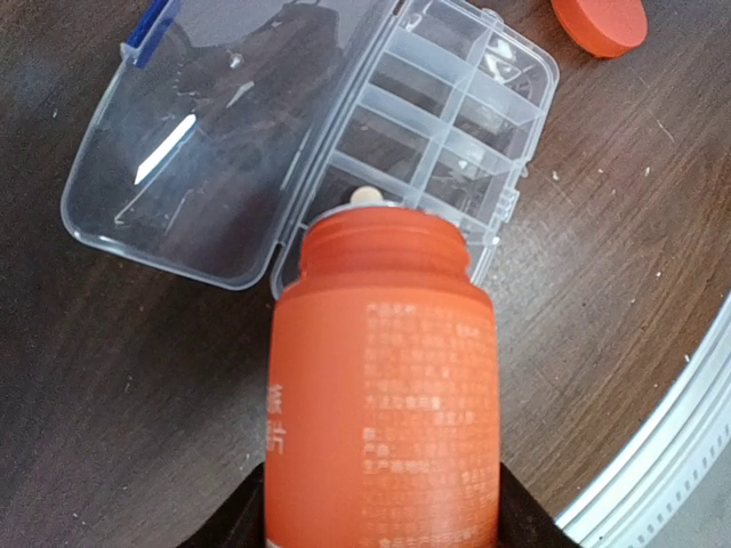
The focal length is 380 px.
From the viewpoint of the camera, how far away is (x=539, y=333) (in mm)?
157

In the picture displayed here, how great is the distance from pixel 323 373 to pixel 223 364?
0.272ft

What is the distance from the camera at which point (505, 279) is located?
150mm

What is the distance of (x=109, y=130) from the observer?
112mm

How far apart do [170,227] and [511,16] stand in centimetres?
16.6

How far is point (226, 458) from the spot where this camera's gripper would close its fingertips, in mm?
78

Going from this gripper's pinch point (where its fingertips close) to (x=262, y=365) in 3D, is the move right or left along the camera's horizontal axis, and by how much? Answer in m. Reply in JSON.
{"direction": "left", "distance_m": 0.043}

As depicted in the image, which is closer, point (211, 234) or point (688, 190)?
point (211, 234)

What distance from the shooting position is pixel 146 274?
12.3cm

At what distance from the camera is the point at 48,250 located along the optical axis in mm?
113

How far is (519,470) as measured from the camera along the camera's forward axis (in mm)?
167

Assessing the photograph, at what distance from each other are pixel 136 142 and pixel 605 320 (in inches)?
8.53

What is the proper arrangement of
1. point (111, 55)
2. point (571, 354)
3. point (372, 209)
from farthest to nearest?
1. point (571, 354)
2. point (111, 55)
3. point (372, 209)

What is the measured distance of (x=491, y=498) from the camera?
0.066 metres

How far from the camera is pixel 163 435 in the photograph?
13.2 centimetres

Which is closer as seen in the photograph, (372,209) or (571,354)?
(372,209)

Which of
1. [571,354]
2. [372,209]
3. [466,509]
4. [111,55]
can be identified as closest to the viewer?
[466,509]

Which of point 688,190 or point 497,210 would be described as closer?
point 497,210

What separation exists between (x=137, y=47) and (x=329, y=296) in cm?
8.5

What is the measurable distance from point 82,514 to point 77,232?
13.7 cm

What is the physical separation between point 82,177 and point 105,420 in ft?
0.321

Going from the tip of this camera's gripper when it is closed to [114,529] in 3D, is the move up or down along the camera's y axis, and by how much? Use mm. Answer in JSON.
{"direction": "down", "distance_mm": 66}

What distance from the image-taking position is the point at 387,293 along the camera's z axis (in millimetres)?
68

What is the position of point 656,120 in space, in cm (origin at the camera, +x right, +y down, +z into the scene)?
(15.2, -8.9, 15.7)

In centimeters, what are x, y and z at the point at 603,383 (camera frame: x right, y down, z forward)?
(11.7, 5.0, 16.9)

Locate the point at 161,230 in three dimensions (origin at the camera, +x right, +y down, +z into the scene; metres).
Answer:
(-0.076, -0.020, 0.122)

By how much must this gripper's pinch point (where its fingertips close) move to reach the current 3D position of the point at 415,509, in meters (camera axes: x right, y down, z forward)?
(0.006, -0.015, -0.036)
